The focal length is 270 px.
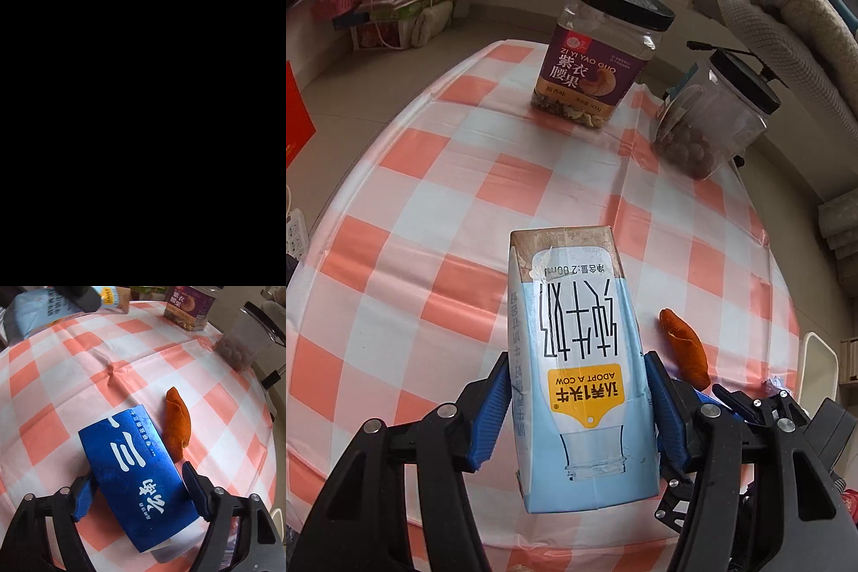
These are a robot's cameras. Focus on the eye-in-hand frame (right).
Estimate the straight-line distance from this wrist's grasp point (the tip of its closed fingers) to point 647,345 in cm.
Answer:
11.8

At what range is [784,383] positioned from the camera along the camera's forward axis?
0.279m

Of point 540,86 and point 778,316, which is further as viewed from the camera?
point 778,316

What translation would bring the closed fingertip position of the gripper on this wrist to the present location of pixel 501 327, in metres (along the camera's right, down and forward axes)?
(-0.056, -0.006, 0.068)

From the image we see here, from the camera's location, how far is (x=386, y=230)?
18.6 cm

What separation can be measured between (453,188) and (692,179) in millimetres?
278

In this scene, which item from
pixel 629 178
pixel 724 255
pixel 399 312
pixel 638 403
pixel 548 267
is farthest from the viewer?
pixel 724 255

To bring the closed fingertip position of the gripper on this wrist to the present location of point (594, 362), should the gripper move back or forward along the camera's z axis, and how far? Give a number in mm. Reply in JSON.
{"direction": "back", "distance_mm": 34}

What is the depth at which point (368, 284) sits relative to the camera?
0.172 metres

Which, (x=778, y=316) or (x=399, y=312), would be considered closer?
(x=399, y=312)

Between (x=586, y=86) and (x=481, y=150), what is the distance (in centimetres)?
12.5

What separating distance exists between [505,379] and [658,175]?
0.907ft

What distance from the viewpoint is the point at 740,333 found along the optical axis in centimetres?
27.1

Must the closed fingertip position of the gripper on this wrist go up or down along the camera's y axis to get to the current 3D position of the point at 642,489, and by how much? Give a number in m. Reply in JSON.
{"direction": "down", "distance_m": 0.035}

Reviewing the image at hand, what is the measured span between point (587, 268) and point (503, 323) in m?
0.111

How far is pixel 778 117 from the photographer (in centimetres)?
75.9

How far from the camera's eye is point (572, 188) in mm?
246

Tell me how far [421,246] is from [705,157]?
0.326 meters

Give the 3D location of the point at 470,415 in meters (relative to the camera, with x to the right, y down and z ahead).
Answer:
(-0.032, 0.041, 0.074)

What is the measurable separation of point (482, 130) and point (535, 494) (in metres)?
0.294

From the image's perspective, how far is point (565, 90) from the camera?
23.2 cm

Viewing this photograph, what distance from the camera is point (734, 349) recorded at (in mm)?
261

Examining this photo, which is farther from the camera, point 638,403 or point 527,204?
point 527,204

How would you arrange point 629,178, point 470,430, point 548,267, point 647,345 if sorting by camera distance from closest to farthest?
point 470,430 → point 548,267 → point 647,345 → point 629,178

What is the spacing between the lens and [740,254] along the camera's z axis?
0.988 feet

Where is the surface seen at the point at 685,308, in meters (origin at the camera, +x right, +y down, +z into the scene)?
(0.112, 0.022, 0.252)

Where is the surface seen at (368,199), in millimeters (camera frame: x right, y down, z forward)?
(-185, -79, 185)
